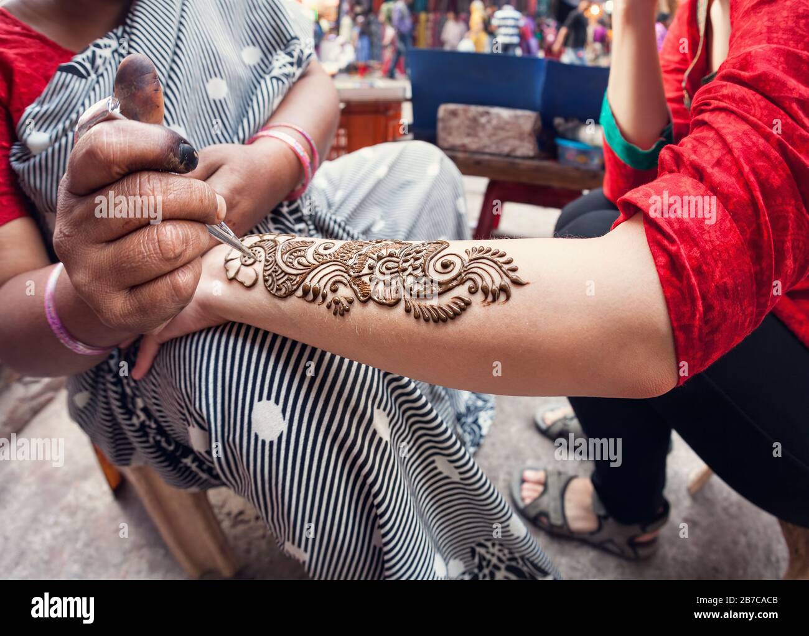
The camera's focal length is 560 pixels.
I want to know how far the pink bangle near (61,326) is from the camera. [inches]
16.7
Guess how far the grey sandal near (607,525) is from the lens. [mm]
677
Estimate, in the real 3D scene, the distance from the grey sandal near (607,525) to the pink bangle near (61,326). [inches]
24.2
